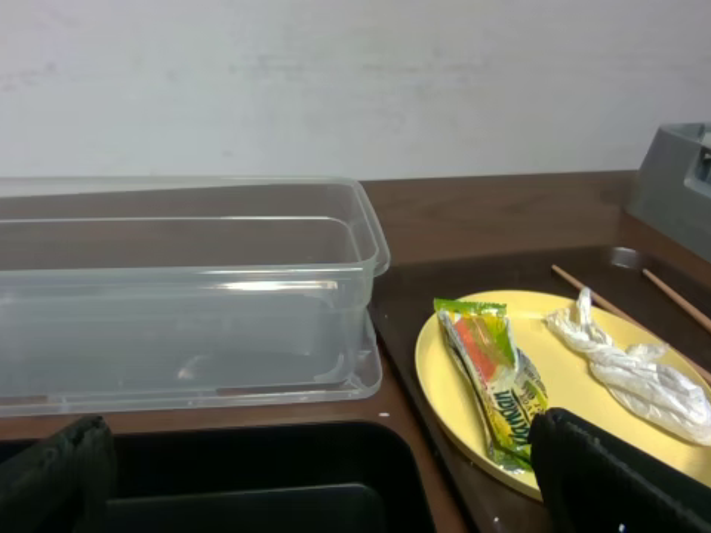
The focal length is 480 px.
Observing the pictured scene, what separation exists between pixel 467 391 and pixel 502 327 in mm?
62

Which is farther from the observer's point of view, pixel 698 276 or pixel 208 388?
pixel 698 276

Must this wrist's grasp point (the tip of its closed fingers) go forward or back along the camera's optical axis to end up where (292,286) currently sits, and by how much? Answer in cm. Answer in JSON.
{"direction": "forward", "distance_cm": 16.8}

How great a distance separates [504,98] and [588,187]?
0.544 ft

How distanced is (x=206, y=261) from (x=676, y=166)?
0.498m

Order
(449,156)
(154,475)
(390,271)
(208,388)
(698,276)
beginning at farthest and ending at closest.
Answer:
(449,156), (698,276), (390,271), (208,388), (154,475)

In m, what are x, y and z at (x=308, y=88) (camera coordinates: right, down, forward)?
(-0.055, -0.206, 0.552)

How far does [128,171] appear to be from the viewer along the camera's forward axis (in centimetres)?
54.4

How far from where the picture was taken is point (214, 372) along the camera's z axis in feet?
0.972

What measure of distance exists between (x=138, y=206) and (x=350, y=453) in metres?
0.240

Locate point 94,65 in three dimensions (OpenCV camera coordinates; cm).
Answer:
(-27.5, -21.1, 48.3)

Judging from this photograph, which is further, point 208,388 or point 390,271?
point 390,271

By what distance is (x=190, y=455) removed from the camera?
0.235m

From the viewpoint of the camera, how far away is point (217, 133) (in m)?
0.551

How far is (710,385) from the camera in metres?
0.346

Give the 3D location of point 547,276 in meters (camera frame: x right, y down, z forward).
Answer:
(0.174, 0.009, 0.454)

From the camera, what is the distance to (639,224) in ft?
1.885

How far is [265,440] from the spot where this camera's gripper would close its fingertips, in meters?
0.159

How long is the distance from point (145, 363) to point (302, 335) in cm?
9.7

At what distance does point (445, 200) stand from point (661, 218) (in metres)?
0.235

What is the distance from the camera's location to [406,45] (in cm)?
55.8

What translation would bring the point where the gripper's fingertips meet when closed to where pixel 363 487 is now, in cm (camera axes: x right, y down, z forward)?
(1.2, 8.4, 16.1)

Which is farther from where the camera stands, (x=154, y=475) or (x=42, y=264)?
(x=42, y=264)

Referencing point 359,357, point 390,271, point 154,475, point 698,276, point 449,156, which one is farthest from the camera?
point 449,156

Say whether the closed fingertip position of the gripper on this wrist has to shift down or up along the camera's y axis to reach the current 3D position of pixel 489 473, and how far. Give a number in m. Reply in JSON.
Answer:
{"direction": "down", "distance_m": 0.079}

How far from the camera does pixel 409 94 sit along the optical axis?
58.7 centimetres

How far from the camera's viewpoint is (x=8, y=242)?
34.8 cm
